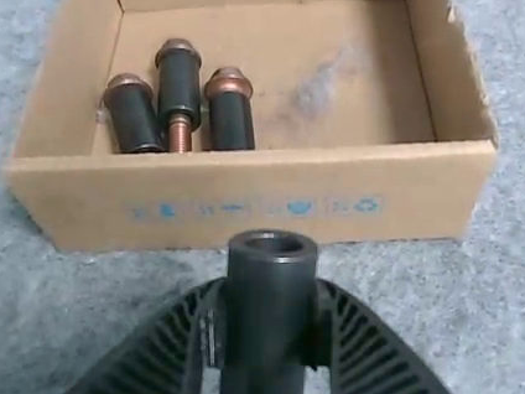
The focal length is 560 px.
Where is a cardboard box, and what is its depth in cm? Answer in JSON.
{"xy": [259, 200], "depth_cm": 18.3}
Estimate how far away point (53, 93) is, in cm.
20.5
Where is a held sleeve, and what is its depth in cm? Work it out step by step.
Position in the image: (270, 323)
Endpoints: (215, 322), (316, 324)
Size in the image = √((316 - 215)² + (324 - 322)²) = 101 px
Physical size ≈ 2.2 cm
Depth = focal length · physical size / size in the image = 560 · 2.2 / 101 = 12.2 cm
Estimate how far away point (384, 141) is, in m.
0.23
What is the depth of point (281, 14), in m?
0.29
